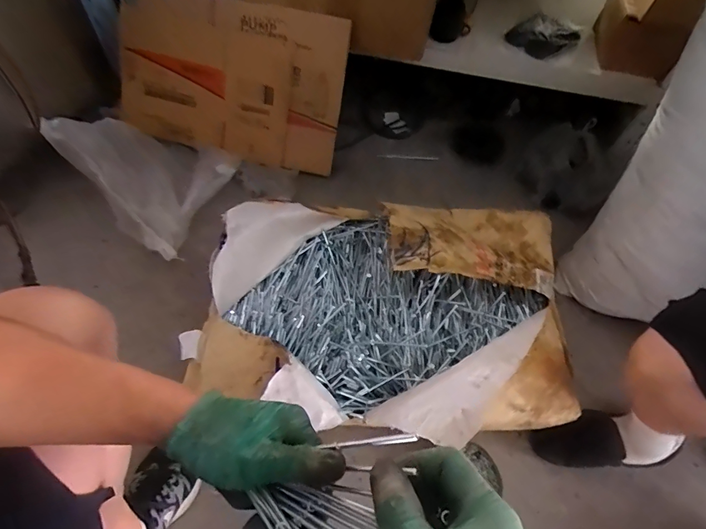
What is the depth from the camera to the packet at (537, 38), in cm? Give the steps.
Edges: (504, 37), (580, 34)
Real size across the line of sight ≈ 20.2 cm
Size in the image = √((580 − 504)² + (37 − 34)²) = 76 px
Focal length ≈ 410 px
Depth = focal length × real size / size in the image = 410 × 20.2 / 76 = 109.0 cm
